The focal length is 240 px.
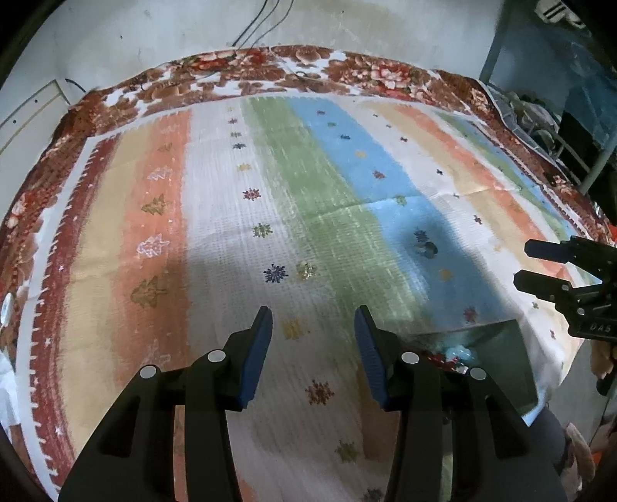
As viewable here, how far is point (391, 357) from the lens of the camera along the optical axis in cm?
7.8

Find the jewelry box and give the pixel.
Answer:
(501, 348)

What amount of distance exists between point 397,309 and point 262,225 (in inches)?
6.73

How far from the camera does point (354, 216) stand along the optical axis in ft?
0.939

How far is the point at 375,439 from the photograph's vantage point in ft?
0.482

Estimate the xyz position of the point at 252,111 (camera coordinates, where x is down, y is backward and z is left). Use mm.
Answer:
(-306, -428, 128)

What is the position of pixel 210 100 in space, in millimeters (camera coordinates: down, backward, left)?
(-381, -458, 253)

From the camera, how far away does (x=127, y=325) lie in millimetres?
170

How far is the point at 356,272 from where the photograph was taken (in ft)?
0.792

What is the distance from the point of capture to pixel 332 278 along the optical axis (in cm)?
23.3

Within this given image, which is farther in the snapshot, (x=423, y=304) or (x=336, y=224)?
(x=336, y=224)

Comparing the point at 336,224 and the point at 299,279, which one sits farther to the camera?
the point at 336,224

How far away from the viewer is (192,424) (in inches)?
1.77

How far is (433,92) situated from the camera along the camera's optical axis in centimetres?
74.0

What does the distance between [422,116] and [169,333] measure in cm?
77.3

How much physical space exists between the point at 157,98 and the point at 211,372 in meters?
0.754

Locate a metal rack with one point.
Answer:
(573, 152)

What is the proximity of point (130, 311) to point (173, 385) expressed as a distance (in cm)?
17.5

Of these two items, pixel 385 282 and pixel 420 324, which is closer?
pixel 420 324

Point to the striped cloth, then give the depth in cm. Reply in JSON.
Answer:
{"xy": [309, 193], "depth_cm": 29.9}
